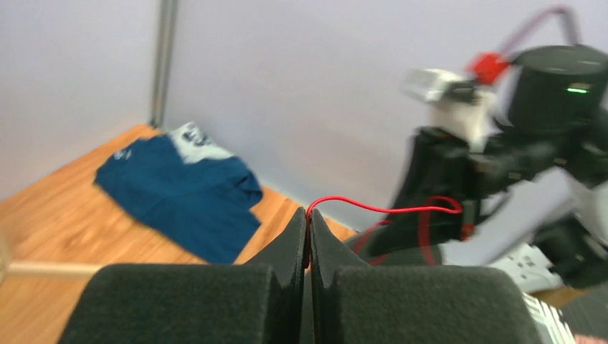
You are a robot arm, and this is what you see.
i need the depth for the surface at <528, 264>
I need it in cm.

48.2

i need the depth for the surface at <422, 122>
I need it in cm.

70.4

i need the depth for the surface at <198, 218>
I need it in cm.

65.1

i need the depth for the surface at <561, 228>
I need it in cm.

47.0

